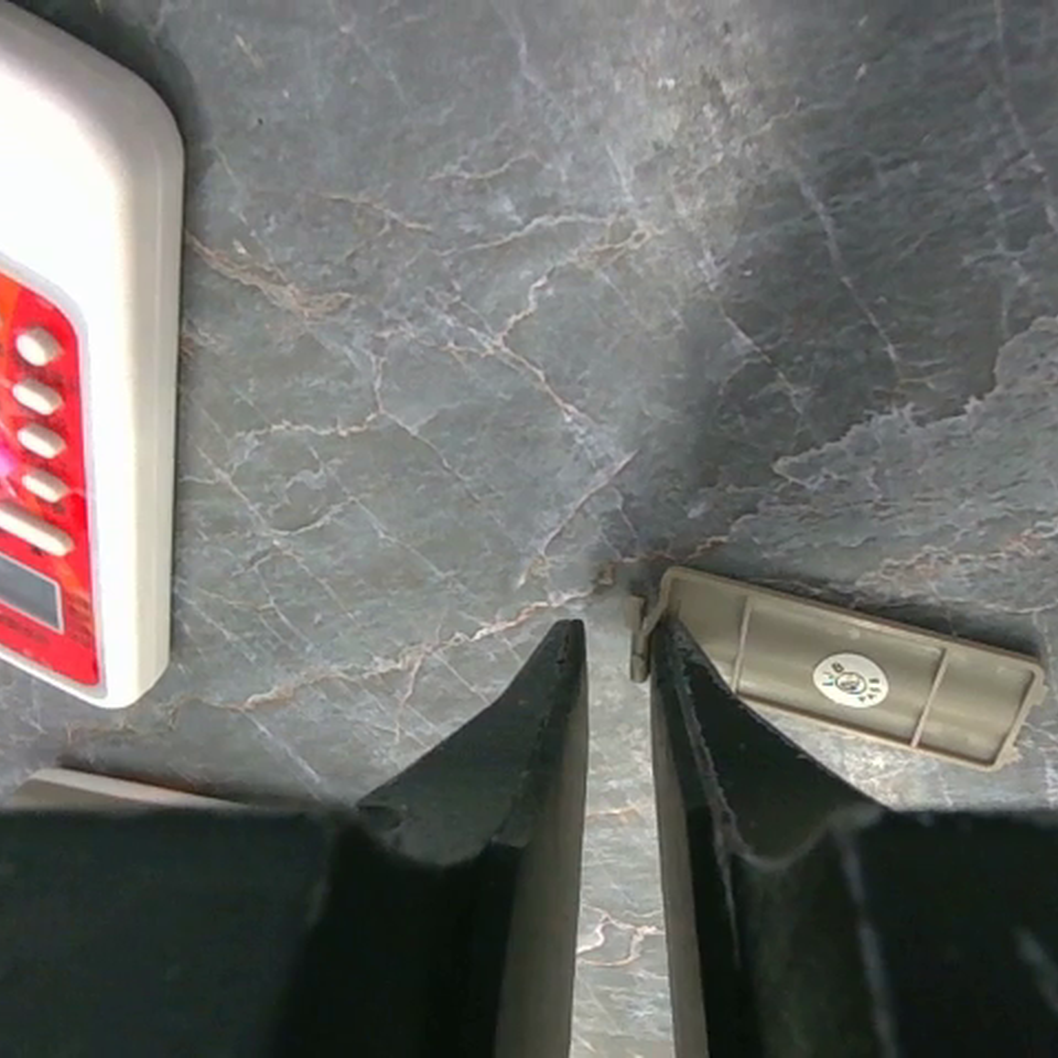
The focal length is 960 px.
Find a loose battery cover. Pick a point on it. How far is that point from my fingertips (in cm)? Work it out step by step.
Where the fingertips would meet: pixel (619, 639), depth ≈ 15.0 cm
Loose battery cover: pixel (849, 673), depth ≈ 14.4 cm
Ahead = object depth - fingertip depth = 14.4 - 15.0 = -0.6 cm
Right of the fingertips ≈ 3.5 cm
Down from the fingertips ≈ 0.5 cm
Distance = √(ahead² + right² + down²) = √((-0.6)² + 3.5² + 0.5²) = 3.6 cm
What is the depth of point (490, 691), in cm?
17.8
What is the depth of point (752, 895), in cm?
4.6
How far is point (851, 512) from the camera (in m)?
0.129
